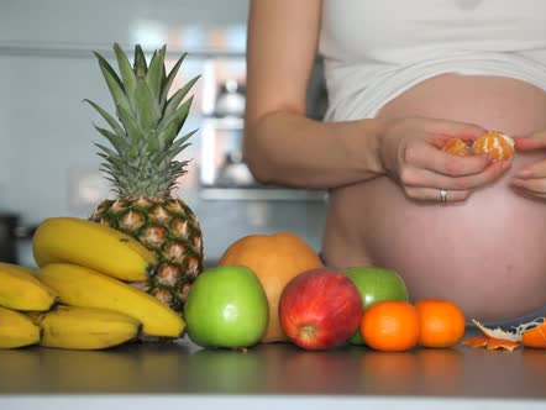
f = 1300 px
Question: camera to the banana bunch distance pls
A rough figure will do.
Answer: 1.2 m.

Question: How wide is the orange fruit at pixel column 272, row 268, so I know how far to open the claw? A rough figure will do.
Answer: 0.1 m.

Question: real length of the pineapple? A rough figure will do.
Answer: 0.3 m.

